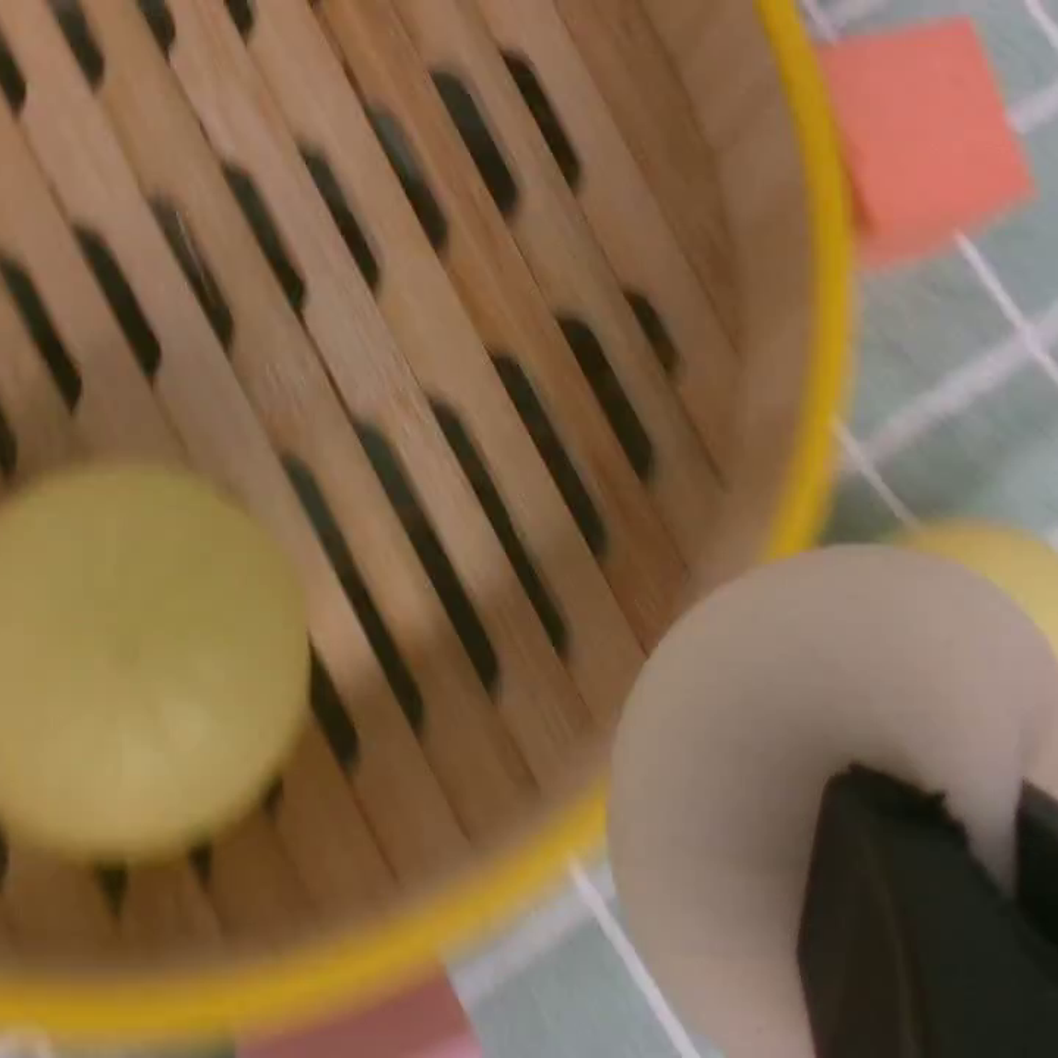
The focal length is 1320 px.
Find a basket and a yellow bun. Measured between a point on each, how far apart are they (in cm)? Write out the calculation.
Basket: at (382, 254), depth ≈ 23.4 cm
Yellow bun: at (115, 629), depth ≈ 17.9 cm
Offset in the image plane ≈ 7.2 cm
Depth offset = 23.4 - 17.9 = 5.5 cm
Total distance = √(offset in the image plane² + depth offset²) = √(7.2² + 5.5²) = 9.1 cm
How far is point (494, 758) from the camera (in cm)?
22.3
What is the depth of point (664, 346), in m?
0.239
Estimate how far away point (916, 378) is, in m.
0.278
